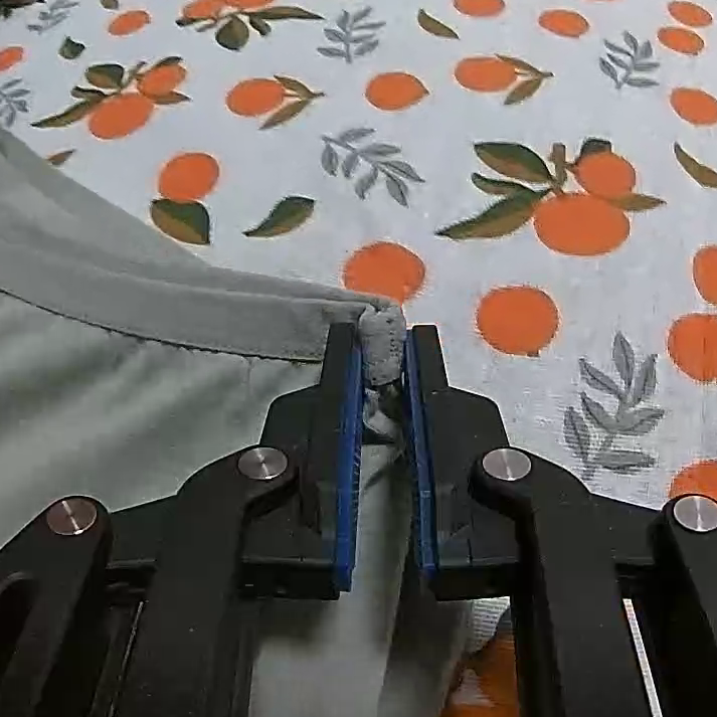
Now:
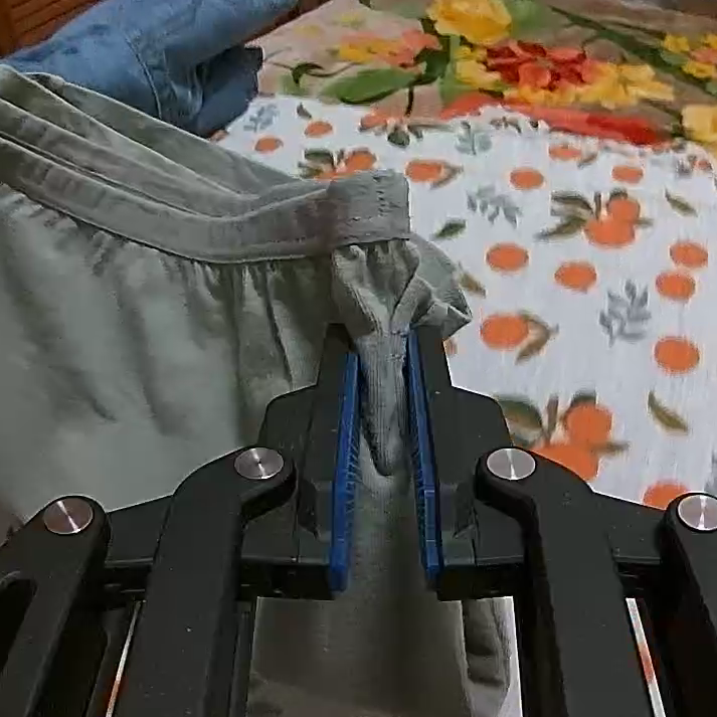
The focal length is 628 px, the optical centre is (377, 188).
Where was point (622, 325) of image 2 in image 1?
[626, 76]
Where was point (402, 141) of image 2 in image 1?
out of view
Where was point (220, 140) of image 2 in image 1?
out of view
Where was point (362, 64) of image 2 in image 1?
out of view
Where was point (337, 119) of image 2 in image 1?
out of view
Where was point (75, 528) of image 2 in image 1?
on the gripper
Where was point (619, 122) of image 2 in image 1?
out of view
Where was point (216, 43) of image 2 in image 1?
out of view
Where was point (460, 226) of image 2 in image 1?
out of view
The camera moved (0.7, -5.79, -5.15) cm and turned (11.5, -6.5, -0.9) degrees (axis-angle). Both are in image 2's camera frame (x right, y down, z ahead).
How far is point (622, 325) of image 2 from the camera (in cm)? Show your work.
In image 1: (626, 76)
Lens distortion: too large to triangulate
Depth by eye ≈ 26.0 cm
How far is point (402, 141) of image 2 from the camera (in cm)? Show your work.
In image 1: out of view, so can't triangulate
Depth by eye ≈ 40.7 cm
